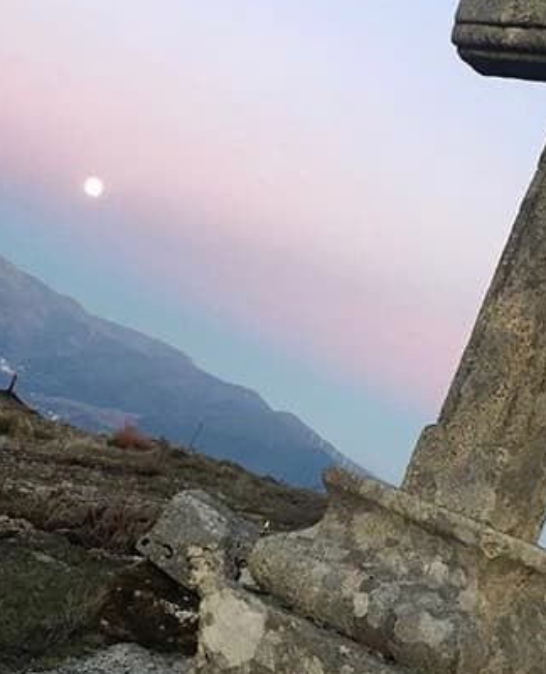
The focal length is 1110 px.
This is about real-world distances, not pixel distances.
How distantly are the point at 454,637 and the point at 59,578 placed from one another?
537 cm

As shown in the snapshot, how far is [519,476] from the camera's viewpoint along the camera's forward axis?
3.08m

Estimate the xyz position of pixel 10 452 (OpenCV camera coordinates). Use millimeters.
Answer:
(-3444, 1525, 14472)

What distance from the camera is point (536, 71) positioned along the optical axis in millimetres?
3770

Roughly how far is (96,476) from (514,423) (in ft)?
35.7

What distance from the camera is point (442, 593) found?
2.80 m

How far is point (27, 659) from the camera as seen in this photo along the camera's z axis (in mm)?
5780

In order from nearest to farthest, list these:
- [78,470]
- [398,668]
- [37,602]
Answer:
[398,668] < [37,602] < [78,470]

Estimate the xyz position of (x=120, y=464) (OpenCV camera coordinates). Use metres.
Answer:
(-2.09, 1.75, 15.09)

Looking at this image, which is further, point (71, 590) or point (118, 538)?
point (118, 538)

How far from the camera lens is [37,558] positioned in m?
8.06

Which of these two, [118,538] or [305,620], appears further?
[118,538]

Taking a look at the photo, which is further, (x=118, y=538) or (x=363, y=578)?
(x=118, y=538)

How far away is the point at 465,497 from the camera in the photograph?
120 inches

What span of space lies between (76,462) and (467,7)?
11.6 m

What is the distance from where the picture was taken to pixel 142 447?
1865 centimetres

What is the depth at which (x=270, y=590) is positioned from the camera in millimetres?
3050

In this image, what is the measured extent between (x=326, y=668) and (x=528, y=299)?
1.18m

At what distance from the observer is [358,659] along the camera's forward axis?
8.92 ft

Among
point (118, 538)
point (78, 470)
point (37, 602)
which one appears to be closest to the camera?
point (37, 602)

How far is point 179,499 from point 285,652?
16.5 feet

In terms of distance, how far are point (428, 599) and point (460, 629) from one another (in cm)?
12

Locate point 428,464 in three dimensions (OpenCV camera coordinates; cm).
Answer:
(44, 36, 315)
